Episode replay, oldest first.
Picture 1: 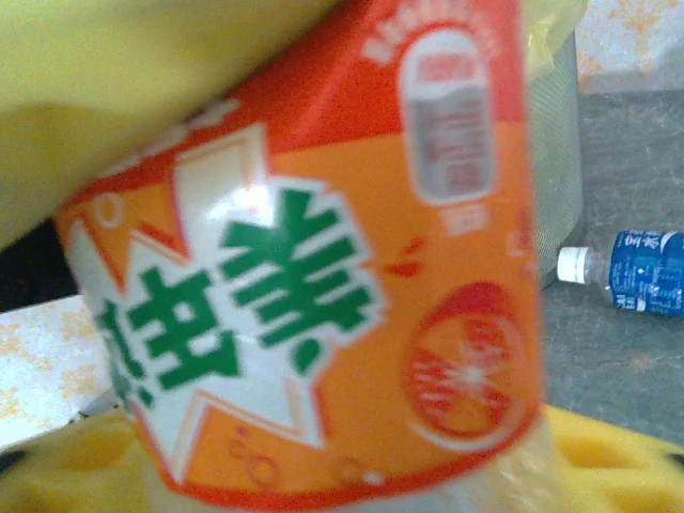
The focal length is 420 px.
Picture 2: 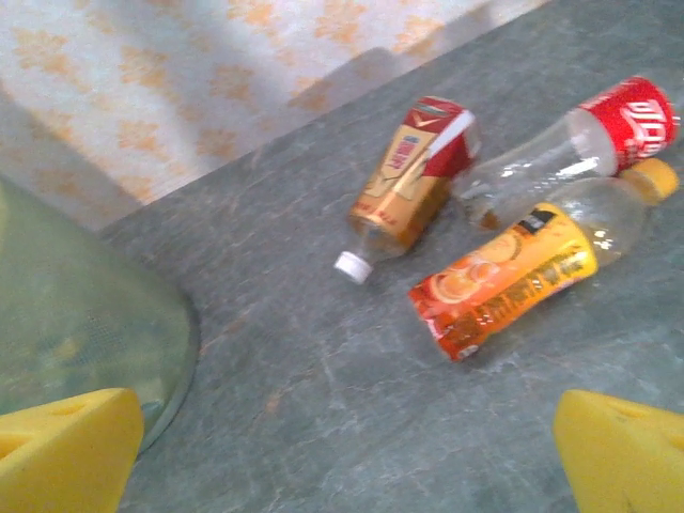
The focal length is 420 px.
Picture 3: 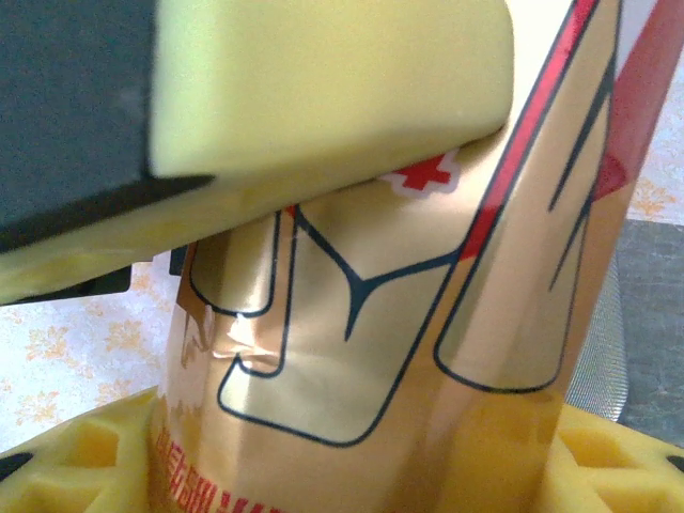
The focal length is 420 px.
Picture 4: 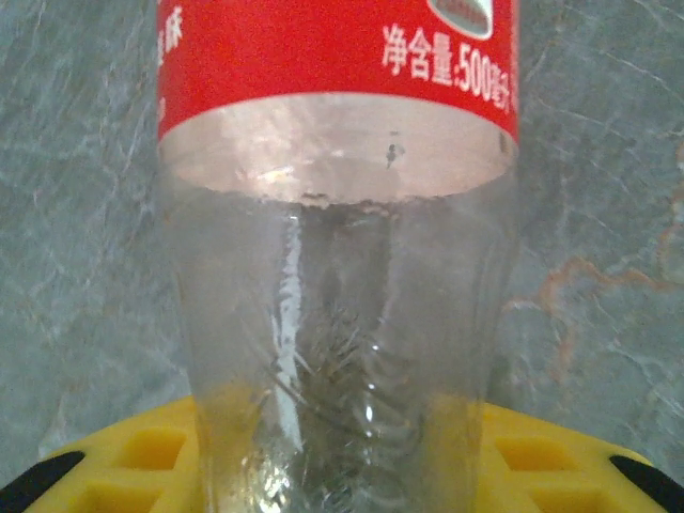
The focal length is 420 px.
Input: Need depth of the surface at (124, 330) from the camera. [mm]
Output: about 116 millimeters
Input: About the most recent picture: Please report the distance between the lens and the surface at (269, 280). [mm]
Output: about 55 millimeters
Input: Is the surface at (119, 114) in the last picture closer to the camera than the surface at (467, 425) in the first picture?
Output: no
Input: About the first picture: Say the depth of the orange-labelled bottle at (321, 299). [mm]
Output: about 52 millimeters
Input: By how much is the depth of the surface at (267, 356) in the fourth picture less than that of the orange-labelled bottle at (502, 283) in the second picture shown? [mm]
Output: 233 millimeters
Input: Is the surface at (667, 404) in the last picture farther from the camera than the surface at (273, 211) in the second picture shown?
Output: no
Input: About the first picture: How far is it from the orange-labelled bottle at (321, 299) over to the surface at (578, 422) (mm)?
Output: about 55 millimeters
